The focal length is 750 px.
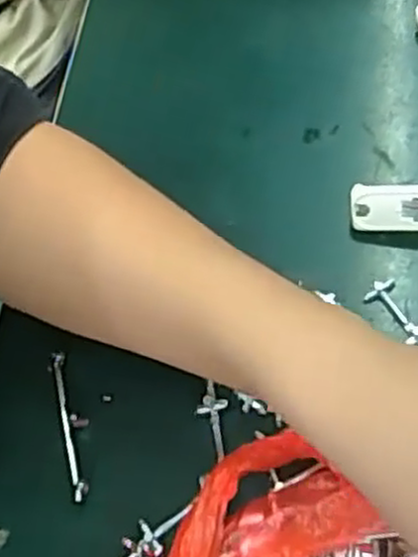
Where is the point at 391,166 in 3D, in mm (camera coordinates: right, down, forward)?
(103, -63, 409)

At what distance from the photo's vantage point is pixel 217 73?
0.46 metres

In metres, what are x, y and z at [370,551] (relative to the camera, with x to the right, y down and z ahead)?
(0.067, 0.113, 0.307)

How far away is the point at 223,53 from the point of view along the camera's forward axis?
478mm

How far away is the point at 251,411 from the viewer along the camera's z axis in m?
0.36

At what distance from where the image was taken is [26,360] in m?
0.39

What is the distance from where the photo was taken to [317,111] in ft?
1.44

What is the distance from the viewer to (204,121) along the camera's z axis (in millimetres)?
441

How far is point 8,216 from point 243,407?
5.43 inches

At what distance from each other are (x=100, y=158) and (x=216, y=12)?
0.21 m

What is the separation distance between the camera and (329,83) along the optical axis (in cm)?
44.9

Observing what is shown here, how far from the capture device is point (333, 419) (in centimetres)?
24.4

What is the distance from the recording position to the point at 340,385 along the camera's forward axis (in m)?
0.24

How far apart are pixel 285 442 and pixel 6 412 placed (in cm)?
14.2

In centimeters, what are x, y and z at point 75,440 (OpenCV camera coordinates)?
(-6.2, 7.6, 36.8)

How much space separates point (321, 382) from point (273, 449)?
3.55 inches

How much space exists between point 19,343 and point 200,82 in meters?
0.19
